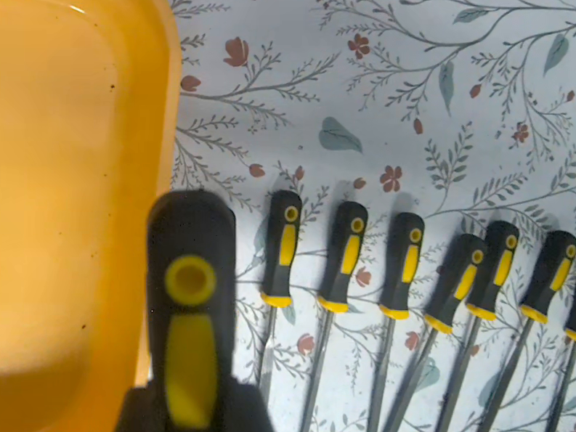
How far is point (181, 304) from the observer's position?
8.9cm

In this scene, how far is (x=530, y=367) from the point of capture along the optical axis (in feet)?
1.325

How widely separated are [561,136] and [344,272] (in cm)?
19.6

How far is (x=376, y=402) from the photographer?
0.344m

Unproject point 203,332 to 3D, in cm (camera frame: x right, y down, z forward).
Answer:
(-1.6, 1.9, 9.0)

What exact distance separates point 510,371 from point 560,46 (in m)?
0.213

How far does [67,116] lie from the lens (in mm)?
229

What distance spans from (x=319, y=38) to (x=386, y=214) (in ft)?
0.367

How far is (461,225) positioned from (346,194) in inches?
3.53

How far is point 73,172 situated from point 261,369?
153mm

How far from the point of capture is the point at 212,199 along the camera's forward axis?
9.4cm

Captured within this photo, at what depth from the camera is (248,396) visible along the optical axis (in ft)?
0.300

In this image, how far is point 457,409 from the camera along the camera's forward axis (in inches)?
14.92

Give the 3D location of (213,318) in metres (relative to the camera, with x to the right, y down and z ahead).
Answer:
(-0.014, 0.017, 0.091)

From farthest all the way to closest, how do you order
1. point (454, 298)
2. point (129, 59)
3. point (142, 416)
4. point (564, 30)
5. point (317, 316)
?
point (564, 30)
point (454, 298)
point (317, 316)
point (129, 59)
point (142, 416)

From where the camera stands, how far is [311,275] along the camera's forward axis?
0.312 meters

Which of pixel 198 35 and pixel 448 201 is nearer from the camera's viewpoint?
pixel 198 35

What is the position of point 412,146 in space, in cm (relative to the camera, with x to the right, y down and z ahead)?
(7.5, -4.4, 33.1)

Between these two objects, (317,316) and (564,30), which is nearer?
(317,316)

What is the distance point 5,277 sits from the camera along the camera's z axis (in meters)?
0.229

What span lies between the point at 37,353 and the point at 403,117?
250 millimetres

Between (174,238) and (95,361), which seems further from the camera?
(95,361)

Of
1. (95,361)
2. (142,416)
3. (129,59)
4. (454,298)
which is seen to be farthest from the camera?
(454,298)
